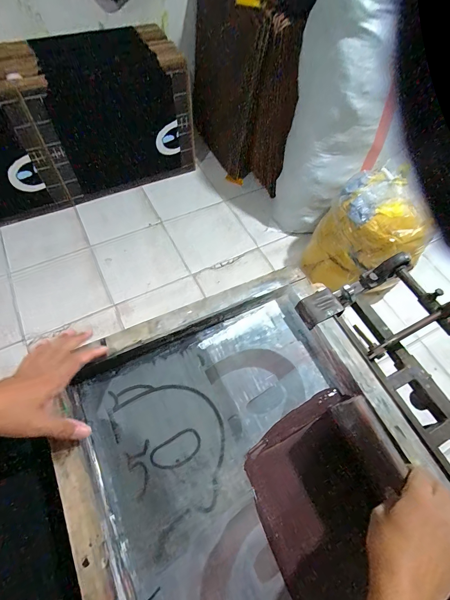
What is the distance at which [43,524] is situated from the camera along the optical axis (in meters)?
0.430

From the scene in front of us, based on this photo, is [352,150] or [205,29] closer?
[352,150]

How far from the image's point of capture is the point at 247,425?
18.61 inches

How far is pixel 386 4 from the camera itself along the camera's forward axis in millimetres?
1064

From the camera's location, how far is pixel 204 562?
1.281 ft

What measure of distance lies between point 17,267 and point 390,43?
6.097ft

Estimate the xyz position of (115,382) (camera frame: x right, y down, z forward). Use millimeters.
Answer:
(-178, 134, 490)

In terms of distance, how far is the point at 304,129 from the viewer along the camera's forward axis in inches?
55.18

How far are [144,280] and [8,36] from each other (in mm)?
1316

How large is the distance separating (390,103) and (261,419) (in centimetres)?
146.6

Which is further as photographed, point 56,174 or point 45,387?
point 56,174

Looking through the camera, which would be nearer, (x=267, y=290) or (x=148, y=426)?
(x=148, y=426)

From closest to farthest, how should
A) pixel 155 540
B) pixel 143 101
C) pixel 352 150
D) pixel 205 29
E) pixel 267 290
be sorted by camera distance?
pixel 155 540, pixel 267 290, pixel 352 150, pixel 143 101, pixel 205 29

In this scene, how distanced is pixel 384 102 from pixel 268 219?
2.501 feet

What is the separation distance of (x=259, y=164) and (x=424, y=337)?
1.391 metres

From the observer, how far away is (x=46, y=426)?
0.372m

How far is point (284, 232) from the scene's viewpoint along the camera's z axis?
5.818 ft

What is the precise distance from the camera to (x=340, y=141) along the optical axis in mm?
1351

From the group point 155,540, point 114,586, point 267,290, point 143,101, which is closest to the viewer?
point 114,586

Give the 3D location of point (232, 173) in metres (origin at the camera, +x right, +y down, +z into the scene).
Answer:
(0.053, -0.844, 2.010)

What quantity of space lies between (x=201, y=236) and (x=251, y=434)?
4.786ft

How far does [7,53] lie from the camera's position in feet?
4.254

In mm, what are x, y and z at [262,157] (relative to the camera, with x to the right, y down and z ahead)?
(242, -920, 1939)
